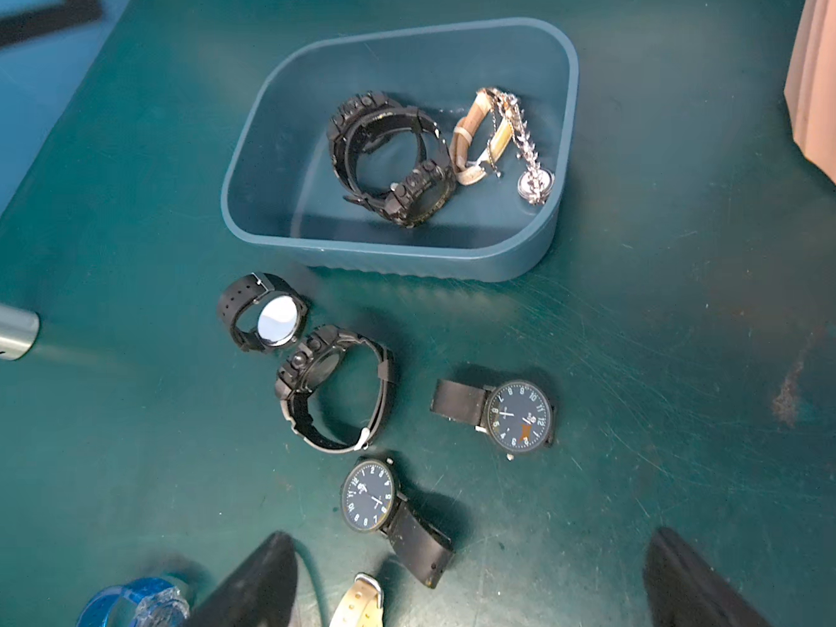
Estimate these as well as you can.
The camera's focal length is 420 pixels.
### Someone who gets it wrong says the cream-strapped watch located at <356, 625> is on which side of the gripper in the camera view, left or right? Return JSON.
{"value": "right"}

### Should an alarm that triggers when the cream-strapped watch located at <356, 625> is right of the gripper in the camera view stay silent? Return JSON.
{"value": "yes"}

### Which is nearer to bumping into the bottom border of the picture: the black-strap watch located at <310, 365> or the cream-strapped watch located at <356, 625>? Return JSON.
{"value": "the cream-strapped watch"}

